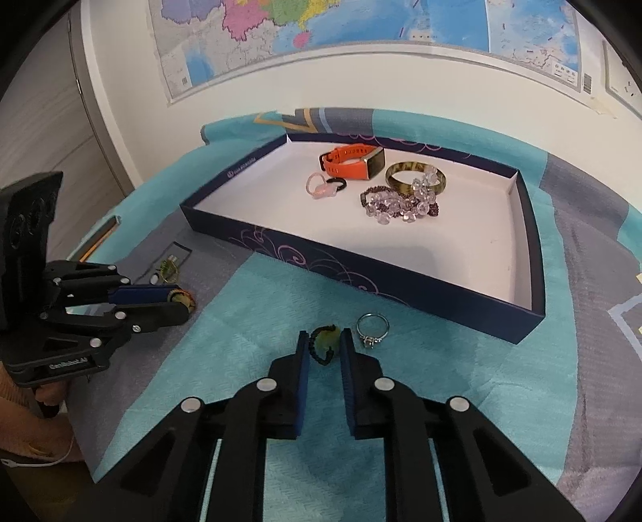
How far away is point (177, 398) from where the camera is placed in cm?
11.7

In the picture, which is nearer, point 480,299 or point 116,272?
point 480,299

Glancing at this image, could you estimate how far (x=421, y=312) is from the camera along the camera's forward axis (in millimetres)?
134

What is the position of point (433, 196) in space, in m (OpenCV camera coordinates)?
(0.089, -0.065, 0.175)

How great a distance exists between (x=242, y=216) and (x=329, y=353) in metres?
0.160

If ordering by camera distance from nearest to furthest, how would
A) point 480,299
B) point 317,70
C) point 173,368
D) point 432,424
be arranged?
point 432,424 → point 480,299 → point 173,368 → point 317,70

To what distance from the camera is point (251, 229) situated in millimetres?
163

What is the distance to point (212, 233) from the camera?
207mm

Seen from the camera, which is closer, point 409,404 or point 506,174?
point 409,404

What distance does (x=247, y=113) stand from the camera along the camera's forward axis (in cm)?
41.4

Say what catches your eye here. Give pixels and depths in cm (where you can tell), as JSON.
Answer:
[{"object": "silver ring", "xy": [373, 327]}, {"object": "dark blue tray", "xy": [401, 281], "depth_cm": 12.4}, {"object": "black band", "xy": [326, 343]}]

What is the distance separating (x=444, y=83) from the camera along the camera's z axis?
0.711 feet

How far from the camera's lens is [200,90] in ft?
1.359

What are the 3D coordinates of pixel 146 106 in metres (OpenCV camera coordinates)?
(-0.633, -0.615, 0.545)

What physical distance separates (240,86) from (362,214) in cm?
42.7

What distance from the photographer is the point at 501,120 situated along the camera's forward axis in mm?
207

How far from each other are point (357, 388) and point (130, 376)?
0.163 m

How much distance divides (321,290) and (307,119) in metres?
0.331
